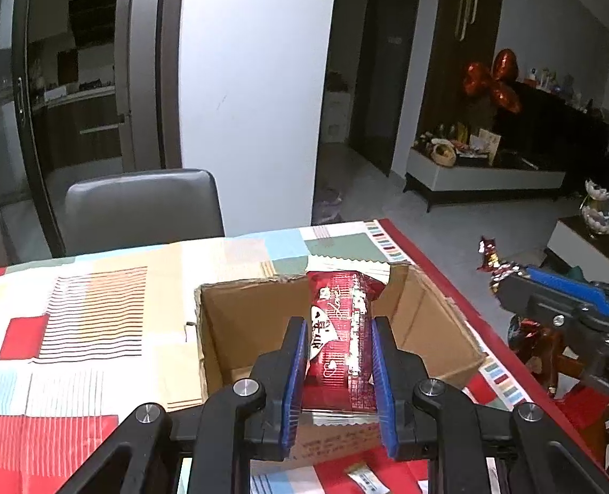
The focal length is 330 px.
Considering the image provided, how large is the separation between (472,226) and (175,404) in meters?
2.371

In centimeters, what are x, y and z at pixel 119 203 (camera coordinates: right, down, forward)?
(-39.6, -9.0, 61.6)

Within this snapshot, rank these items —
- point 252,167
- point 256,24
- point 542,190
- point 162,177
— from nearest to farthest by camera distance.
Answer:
point 162,177
point 256,24
point 252,167
point 542,190

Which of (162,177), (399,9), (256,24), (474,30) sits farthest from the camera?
(399,9)

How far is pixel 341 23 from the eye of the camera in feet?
9.701

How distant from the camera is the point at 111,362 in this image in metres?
0.377

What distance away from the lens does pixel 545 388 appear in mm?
405

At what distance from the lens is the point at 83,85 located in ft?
8.149

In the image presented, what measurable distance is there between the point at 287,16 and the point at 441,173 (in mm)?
1574

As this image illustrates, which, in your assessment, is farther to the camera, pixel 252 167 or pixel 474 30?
pixel 474 30

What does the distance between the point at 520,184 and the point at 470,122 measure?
77.6cm

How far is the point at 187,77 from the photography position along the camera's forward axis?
107.6 centimetres

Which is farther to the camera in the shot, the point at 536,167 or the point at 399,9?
the point at 536,167

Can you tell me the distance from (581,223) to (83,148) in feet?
13.892

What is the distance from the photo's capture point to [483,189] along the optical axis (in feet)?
7.787

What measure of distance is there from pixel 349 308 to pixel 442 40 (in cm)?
258.5

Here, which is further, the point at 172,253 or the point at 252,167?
the point at 252,167

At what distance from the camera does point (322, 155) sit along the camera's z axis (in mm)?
3221

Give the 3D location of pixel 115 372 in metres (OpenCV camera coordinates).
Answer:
(-0.258, 0.167, 0.365)

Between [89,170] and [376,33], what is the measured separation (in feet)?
10.251

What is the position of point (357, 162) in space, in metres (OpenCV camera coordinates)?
(0.516, -0.842, 3.142)

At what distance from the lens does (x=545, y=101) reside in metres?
2.308

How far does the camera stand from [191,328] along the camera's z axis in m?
0.446
